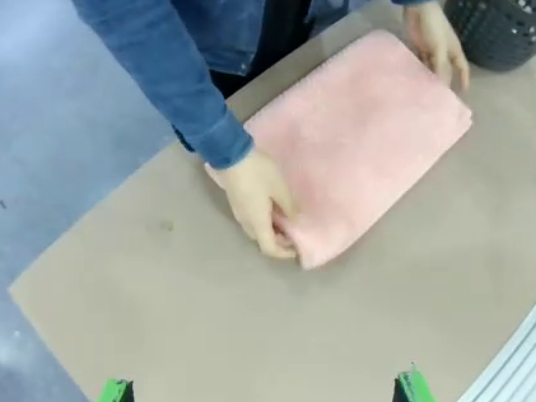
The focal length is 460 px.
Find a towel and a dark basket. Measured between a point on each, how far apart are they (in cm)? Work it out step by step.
Towel: pixel (359, 130), depth ≈ 69.6 cm
Dark basket: pixel (512, 3), depth ≈ 57.0 cm
Gap across the image ≈ 30.8 cm
Depth gap = 69.6 - 57.0 = 12.6 cm
Total distance = √(gap across the image² + depth gap²) = √(30.8² + 12.6²) = 33.3 cm
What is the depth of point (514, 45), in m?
0.666
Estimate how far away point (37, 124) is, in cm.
164.8
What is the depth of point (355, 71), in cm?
71.2
